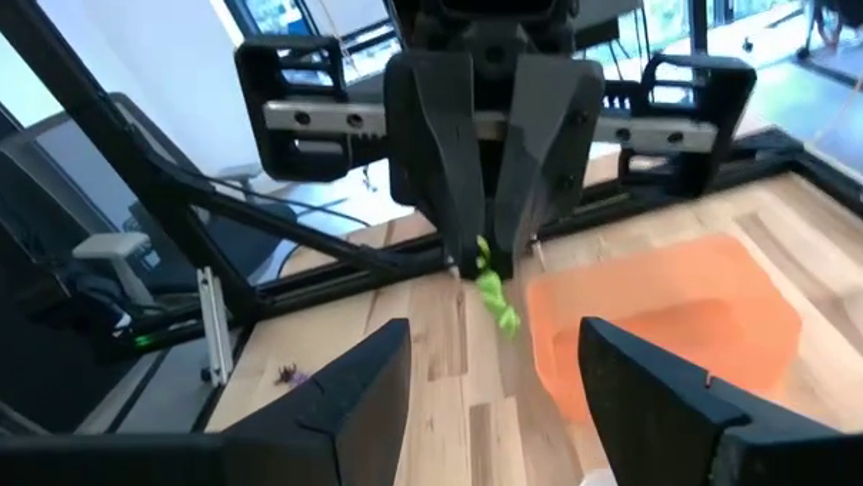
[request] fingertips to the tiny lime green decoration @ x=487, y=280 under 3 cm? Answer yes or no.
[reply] yes
